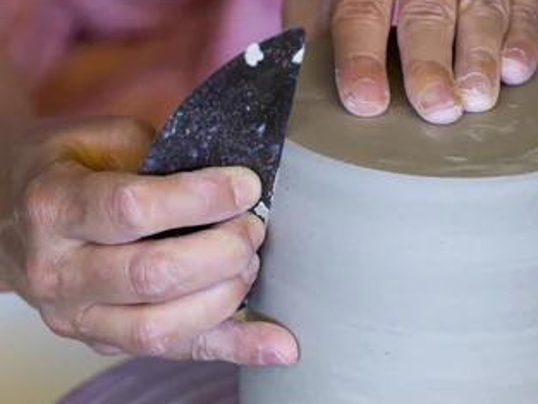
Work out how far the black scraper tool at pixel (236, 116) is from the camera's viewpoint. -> 78.5 cm
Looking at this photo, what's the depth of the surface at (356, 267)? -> 77.3 cm
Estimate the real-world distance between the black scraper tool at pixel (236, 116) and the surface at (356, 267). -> 7.1 cm
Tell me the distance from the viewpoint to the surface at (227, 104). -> 78.6 cm
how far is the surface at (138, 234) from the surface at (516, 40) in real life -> 17.2 cm
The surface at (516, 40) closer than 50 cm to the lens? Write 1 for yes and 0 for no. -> 0
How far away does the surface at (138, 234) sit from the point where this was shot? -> 77.6 cm
